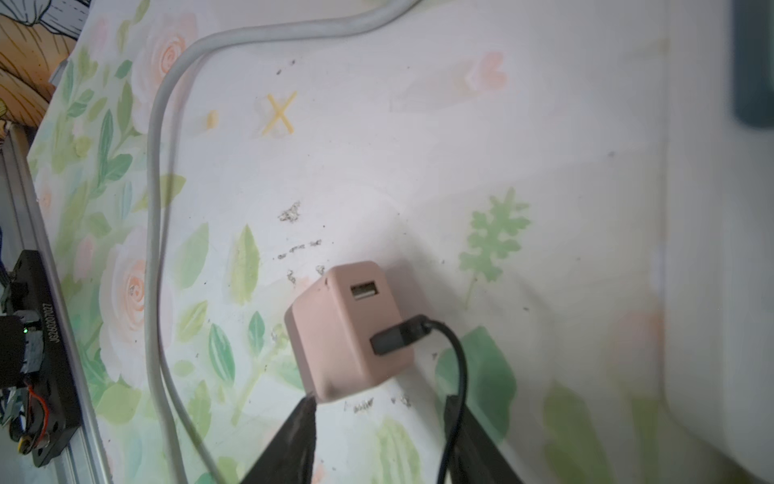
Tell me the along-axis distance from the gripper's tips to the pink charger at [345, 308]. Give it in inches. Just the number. 0.6
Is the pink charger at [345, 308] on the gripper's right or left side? left
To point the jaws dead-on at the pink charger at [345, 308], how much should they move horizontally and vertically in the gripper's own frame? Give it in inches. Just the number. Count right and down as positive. -0.5, -1.1
